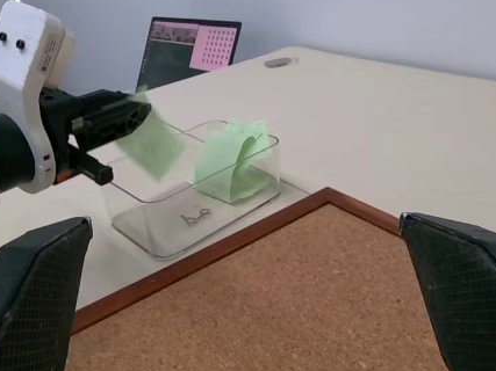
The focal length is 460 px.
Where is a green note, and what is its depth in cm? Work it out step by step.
Position in the image: (153, 145)
Endpoints: (136, 161), (169, 130)
Apparent span = sqrt((169 - 136)**2 + (161 - 130)**2) = 45 px
Physical span ~ 3.8 cm
Distance = focal length * physical span / apparent span = 460 * 3.8 / 45 = 38.8 cm
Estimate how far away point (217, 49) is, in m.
0.97
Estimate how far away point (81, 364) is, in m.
0.27
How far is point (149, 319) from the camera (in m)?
0.29
